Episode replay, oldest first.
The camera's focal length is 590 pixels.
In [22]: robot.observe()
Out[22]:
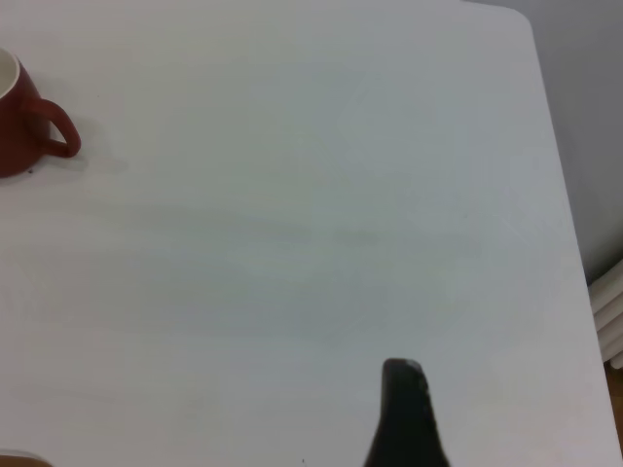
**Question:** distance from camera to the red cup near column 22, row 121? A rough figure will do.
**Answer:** 0.49 m

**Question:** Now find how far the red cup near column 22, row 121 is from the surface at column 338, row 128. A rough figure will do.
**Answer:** 0.29 m

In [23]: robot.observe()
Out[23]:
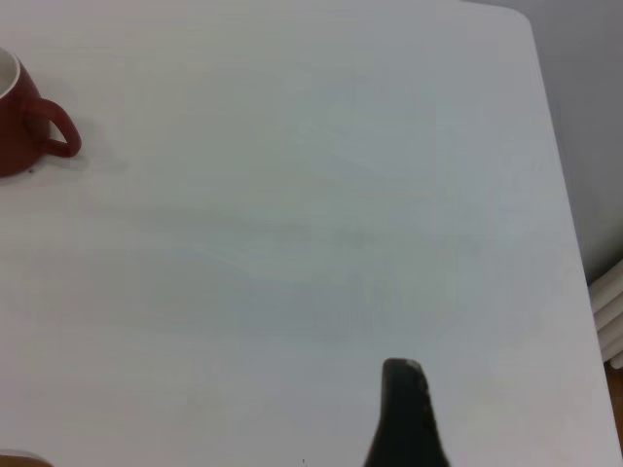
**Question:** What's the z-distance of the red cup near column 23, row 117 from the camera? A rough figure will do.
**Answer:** 0.49 m

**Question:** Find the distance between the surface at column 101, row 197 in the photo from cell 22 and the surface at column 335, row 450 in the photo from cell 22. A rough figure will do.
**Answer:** 0.30 m

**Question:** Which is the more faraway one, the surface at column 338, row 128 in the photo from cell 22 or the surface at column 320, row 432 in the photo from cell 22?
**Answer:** the surface at column 338, row 128 in the photo from cell 22

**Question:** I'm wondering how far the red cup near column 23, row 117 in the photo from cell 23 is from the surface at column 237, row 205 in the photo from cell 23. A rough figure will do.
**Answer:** 0.19 m

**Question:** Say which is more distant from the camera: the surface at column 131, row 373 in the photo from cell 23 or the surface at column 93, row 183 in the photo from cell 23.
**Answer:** the surface at column 93, row 183 in the photo from cell 23

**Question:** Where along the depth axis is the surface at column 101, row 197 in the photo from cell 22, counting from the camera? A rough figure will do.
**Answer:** 0.54 m

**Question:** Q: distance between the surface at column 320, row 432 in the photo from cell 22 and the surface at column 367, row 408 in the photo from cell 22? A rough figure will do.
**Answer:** 0.04 m

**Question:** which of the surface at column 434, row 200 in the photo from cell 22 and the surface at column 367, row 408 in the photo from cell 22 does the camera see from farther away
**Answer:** the surface at column 434, row 200 in the photo from cell 22

